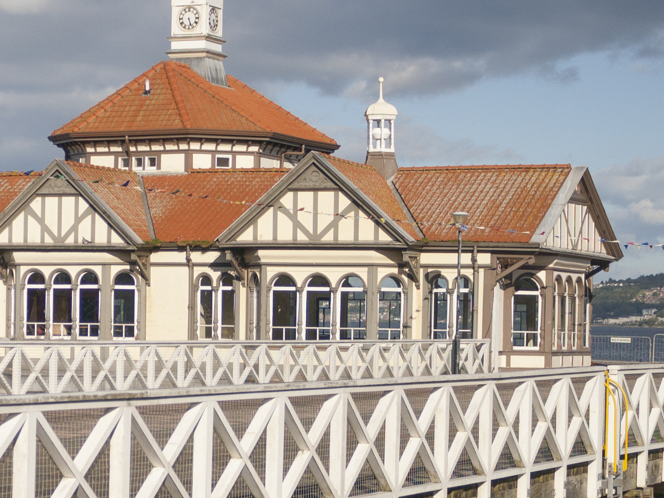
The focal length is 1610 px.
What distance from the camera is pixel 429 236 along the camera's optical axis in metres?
38.6

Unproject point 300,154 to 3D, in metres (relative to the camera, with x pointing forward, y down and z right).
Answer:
(52.28, -2.99, -1.02)

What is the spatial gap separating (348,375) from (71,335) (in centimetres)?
991

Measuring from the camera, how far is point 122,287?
40671 millimetres

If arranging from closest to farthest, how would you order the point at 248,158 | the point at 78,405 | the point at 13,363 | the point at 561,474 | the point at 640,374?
the point at 78,405 → the point at 561,474 → the point at 640,374 → the point at 13,363 → the point at 248,158

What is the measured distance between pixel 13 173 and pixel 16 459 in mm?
37259

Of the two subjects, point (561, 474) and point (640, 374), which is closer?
point (561, 474)

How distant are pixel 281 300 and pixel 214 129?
11078 mm

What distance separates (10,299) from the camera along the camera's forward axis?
135ft

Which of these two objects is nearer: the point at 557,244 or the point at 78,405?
the point at 78,405

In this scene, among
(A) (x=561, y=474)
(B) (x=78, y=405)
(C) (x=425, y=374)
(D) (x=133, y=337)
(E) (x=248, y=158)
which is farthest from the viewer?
(E) (x=248, y=158)

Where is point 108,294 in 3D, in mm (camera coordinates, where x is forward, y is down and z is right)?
(40335, 1110, -5581)

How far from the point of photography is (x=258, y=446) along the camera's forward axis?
1573 centimetres

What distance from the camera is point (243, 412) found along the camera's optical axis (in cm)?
1850

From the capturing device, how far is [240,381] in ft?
98.2

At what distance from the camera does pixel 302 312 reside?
3899 centimetres

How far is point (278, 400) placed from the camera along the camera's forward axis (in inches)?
454

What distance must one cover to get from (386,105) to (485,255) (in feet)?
22.0

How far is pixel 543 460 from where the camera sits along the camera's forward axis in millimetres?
16470

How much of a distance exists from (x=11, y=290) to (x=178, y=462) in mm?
28379

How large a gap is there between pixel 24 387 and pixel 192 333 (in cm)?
1415

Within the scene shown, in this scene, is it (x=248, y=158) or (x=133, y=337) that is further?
(x=248, y=158)

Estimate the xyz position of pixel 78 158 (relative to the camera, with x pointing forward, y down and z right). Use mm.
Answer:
(51198, -2912, -8021)
